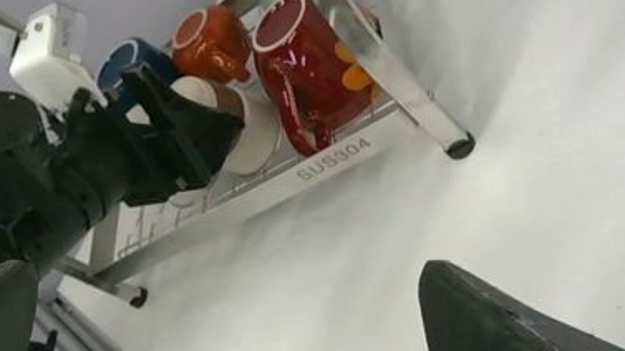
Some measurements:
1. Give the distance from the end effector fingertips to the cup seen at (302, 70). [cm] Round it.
37
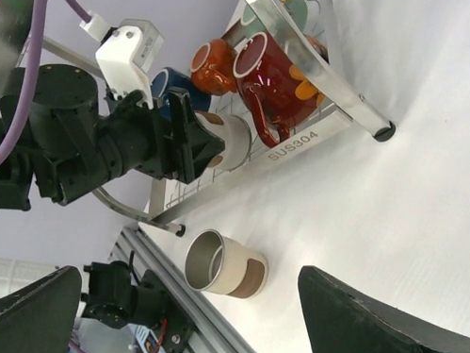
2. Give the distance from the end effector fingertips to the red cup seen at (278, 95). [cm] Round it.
32
